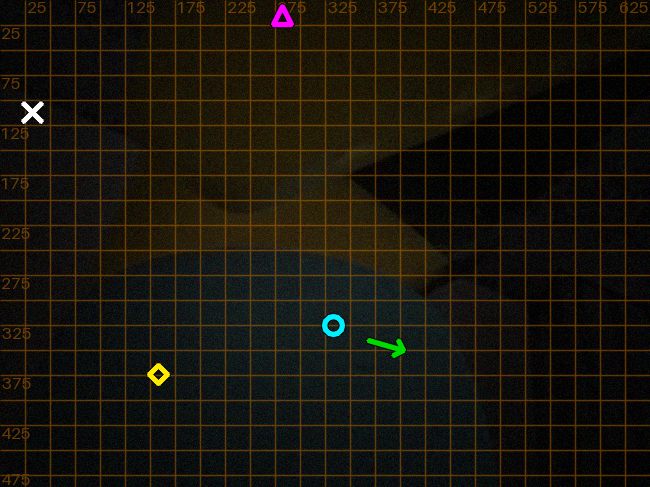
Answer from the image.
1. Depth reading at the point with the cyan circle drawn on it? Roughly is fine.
85 mm
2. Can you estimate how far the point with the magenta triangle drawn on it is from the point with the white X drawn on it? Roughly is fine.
648 mm
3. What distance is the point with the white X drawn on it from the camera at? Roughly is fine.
683 mm
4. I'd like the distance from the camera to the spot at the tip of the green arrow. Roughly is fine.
84 mm
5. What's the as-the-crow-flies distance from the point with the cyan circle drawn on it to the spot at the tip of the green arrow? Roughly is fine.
6 mm
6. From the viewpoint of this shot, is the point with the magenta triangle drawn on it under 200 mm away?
yes
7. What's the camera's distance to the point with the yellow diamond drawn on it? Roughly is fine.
77 mm
